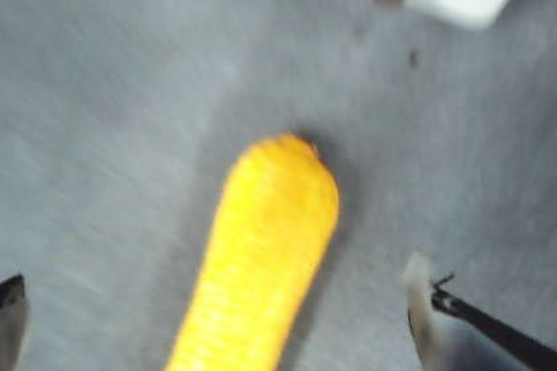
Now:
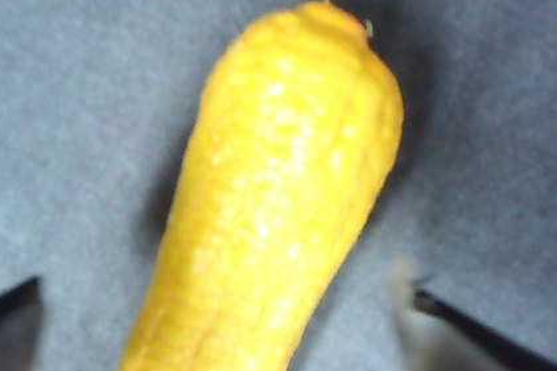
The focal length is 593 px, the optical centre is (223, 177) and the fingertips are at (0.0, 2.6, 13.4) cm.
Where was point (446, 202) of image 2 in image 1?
[376, 254]
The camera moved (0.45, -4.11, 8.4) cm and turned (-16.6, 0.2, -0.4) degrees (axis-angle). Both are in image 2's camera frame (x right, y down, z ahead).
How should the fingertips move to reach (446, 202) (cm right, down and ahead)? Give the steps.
Same point in image 1: (376, 254)
Lens distortion: small
With the camera's turn undone = (376, 254) rotated by (16.6, -0.2, 0.4) degrees = (375, 82)
Parallax in y = 82 - 202 = -120 px
Pixels from centre = 82 - 177 = -95 px
Depth = (focal length * move down - pixels from centre * move ahead) / parallax = (593 * (-4.11) - (-95) * 8.4) / (-120) = (-2437.23 - (-798)) / (-120) = -1639.23 / (-120) = 13.7 cm
Right of the camera = (x - centre x) * depth / focal length = (446 - 223) * 13.7 / 593 = 5.2 cm
Down from the camera = (y - centre y) * depth / focal length = (202 - 177) * 13.7 / 593 = 0.6 cm
From the fingertips = (right, down, depth) - fingertips = (5.2, 0.6, 13.7) - (0.0, 2.6, 13.4) = (5.2, -2.0, 0.3) cm
Is that point where the fingertips would close? no
